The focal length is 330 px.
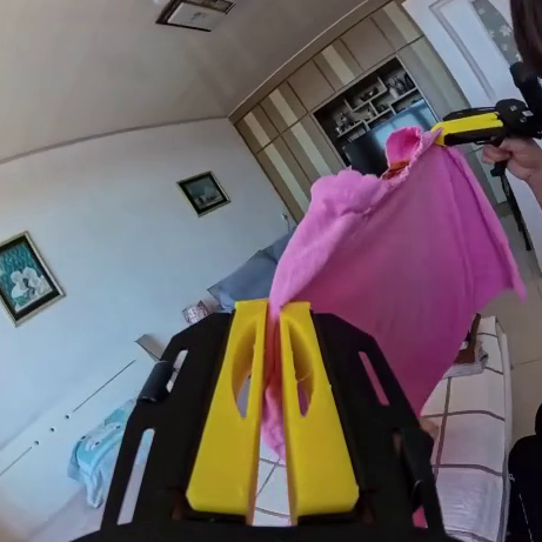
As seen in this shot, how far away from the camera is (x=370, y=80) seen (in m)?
3.765

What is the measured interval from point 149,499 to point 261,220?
4.295m

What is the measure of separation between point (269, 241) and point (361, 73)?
2.427m

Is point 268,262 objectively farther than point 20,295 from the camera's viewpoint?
Yes

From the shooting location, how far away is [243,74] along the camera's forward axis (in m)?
3.593

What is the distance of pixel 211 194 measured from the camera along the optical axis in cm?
379.3

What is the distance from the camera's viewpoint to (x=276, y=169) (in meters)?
4.698

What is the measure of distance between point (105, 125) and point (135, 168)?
0.548 metres

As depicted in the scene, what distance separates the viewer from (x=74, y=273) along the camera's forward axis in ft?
7.793

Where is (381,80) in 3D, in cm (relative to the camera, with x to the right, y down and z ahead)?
(142.4, -247.7, 378.3)

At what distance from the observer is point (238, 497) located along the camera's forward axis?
0.188ft

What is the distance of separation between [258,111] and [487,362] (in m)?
4.332

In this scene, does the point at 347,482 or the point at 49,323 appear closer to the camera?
the point at 347,482

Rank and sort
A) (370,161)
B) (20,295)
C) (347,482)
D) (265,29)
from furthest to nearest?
(370,161)
(265,29)
(20,295)
(347,482)

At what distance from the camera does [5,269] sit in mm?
1979

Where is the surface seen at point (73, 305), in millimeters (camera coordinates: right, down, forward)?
(-1535, 236, 2280)

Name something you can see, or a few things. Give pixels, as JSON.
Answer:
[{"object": "pink short sleeve", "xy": [396, 261]}]

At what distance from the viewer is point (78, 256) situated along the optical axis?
2442mm
